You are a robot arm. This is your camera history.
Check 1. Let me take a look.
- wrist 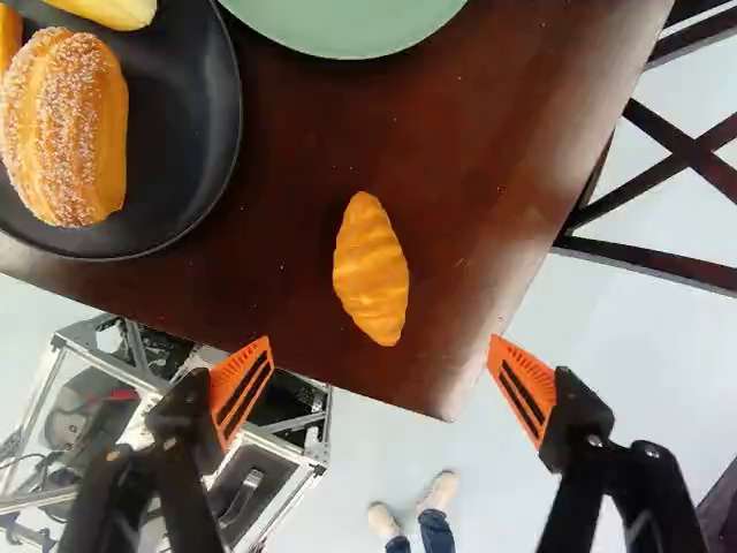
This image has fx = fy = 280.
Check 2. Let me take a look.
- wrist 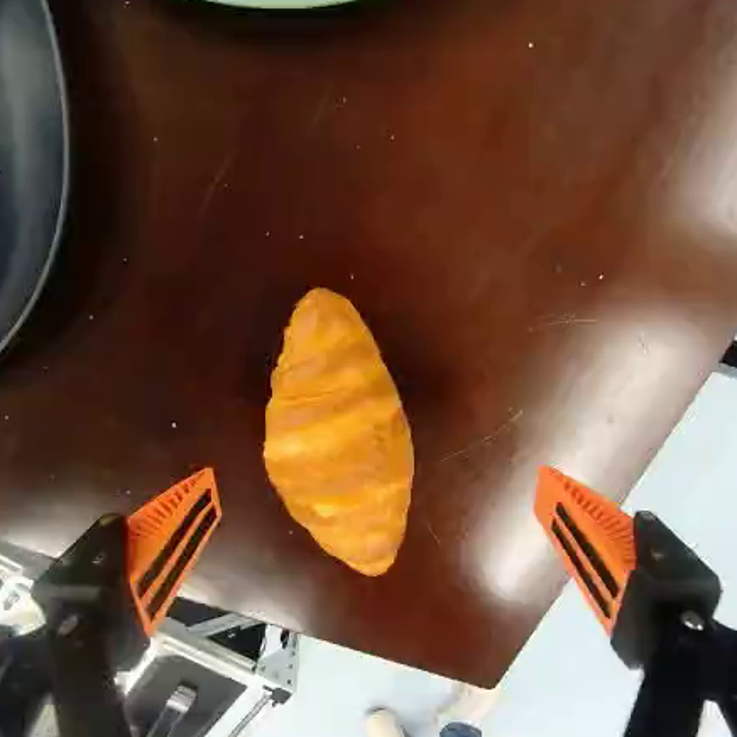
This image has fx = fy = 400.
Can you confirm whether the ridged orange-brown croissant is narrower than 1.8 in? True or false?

False.

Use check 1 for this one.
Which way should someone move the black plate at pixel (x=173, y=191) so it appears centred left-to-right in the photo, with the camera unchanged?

Right.

